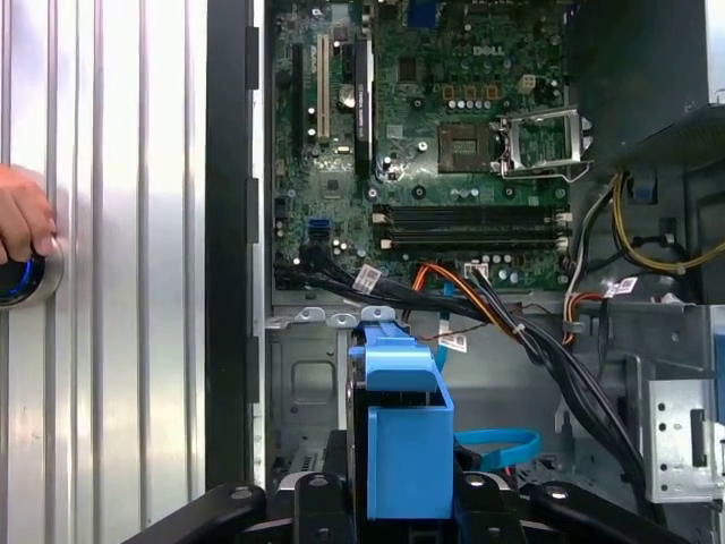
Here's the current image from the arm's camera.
less depth (the spot at pixel x=654, y=448 vs the round button seen at x=25, y=281): The spot at pixel x=654, y=448
less depth (the spot at pixel x=209, y=457 vs the spot at pixel x=445, y=50): The spot at pixel x=209, y=457
Distance (the bay floor seen at x=297, y=391, the round button seen at x=25, y=281): 23.6 centimetres
